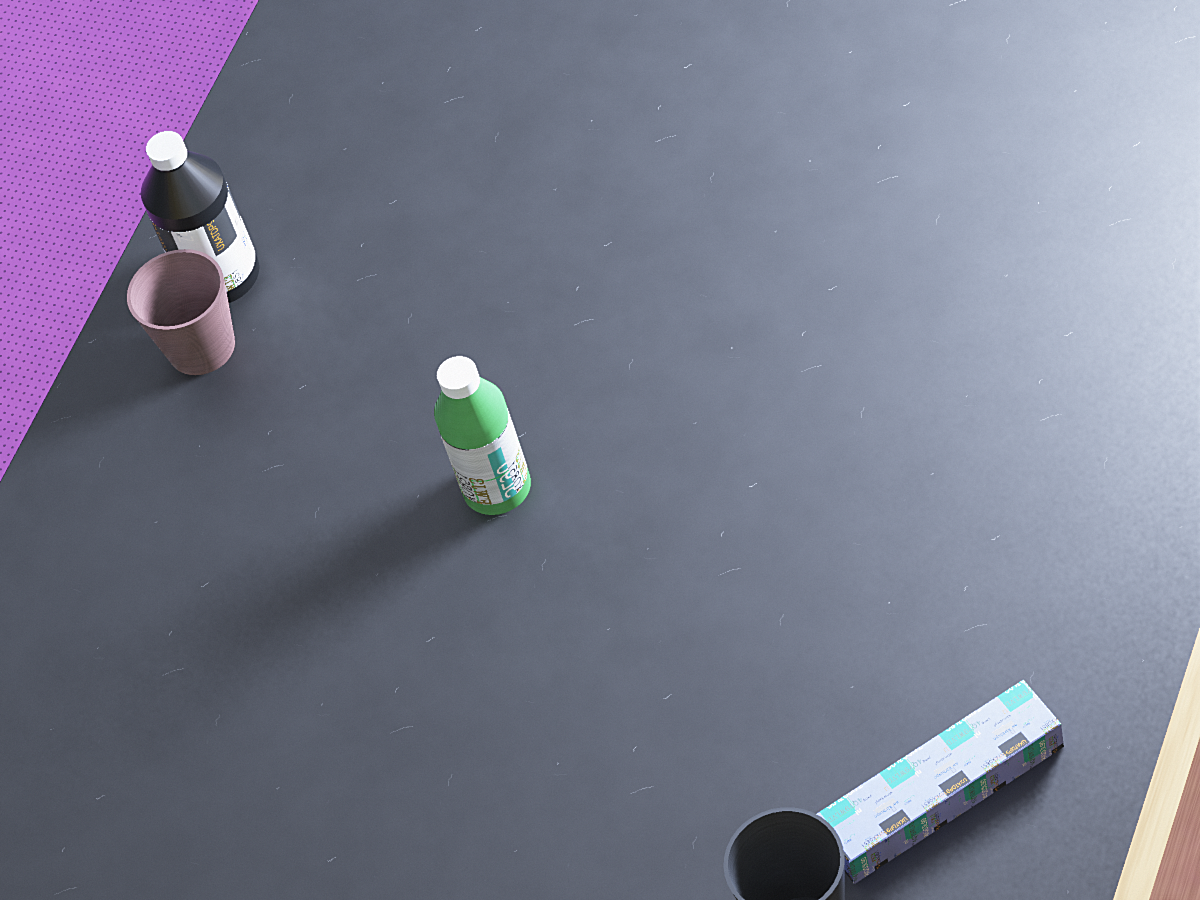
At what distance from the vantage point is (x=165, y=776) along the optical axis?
259.2 centimetres

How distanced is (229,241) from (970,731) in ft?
2.500

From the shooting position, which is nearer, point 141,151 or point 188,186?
point 188,186

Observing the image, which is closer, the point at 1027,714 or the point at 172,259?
the point at 1027,714

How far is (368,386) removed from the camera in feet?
9.086

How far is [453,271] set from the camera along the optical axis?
2822mm

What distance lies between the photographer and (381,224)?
9.396 feet

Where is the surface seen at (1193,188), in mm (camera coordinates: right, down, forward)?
(477, -210, 2740)

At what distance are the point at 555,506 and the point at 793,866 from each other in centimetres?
40.1

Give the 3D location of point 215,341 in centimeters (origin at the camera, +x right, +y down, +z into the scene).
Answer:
(-31.3, -8.8, 277.4)

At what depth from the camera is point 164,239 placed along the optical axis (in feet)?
9.130

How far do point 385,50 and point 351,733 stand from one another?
2.248 feet

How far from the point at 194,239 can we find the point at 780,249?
47.7 cm

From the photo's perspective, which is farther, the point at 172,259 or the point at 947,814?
the point at 172,259

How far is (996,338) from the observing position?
269.0 centimetres

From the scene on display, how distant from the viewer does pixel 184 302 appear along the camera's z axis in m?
2.817

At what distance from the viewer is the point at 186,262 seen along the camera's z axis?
2786 millimetres
